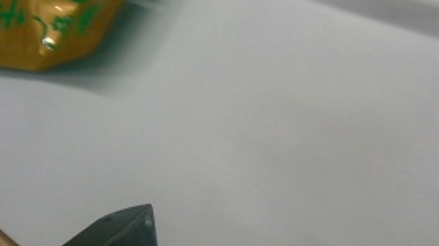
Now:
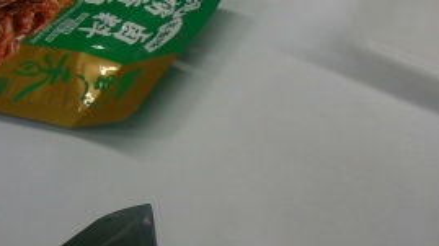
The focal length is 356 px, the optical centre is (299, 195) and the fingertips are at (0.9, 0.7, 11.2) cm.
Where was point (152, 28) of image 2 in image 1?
out of view
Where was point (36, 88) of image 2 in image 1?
out of view
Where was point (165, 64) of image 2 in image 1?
[119, 0]
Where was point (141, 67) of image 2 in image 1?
[97, 4]
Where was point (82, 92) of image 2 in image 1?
[41, 34]
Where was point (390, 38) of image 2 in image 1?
out of view
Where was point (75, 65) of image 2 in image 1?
[29, 6]
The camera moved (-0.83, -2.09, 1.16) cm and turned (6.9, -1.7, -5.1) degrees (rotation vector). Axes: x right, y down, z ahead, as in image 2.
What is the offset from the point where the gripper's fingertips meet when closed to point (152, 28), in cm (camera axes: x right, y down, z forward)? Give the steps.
Same point in image 1: out of view, so can't triangulate
Depth by eye ~ 25.3 cm
Right of the camera = (x - centre x) * depth / focal length = (152 - 299) * 25.3 / 356 = -10.4 cm
Down from the camera = (y - centre y) * depth / focal length = (28 - 195) * 25.3 / 356 = -11.9 cm
From the fingertips = (right, down, depth) - fingertips = (-10.4, -11.9, 25.3) - (0.9, 0.7, 11.2) = (-11.3, -12.6, 14.1) cm
Between the fingers? no
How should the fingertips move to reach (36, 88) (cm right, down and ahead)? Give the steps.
Same point in image 1: out of view, so can't triangulate
Depth by eye ~ 22.8 cm
Right of the camera ~ -17.0 cm
Down from the camera ~ -6.9 cm
From the fingertips = (right, down, depth) - fingertips = (-17.0, -6.9, 22.8) - (0.9, 0.7, 11.2) = (-17.9, -7.6, 11.6) cm
Between the fingers? no
